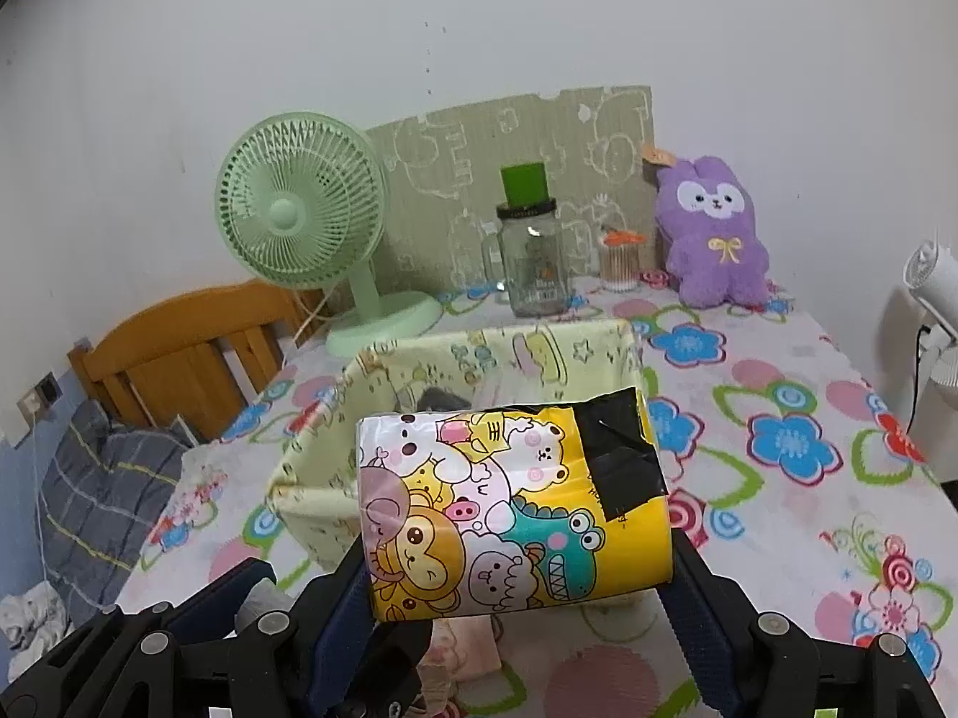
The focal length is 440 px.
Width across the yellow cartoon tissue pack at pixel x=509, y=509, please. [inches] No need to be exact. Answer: ~2 inches
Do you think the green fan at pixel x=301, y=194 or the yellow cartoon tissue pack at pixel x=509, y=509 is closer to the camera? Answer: The yellow cartoon tissue pack
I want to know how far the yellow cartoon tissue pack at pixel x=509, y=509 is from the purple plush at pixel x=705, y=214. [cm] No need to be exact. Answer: ~51 centimeters
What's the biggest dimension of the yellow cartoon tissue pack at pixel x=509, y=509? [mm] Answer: ~73 millimeters
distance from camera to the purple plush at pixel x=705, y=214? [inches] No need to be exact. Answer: ~18 inches
